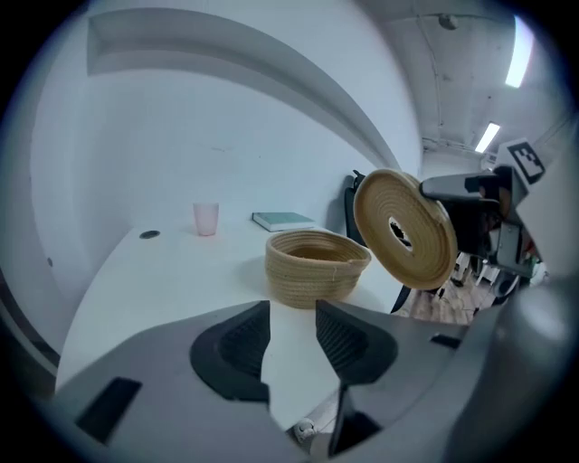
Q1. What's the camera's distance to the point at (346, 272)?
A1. About 0.205 metres.

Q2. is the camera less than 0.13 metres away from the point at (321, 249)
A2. No.

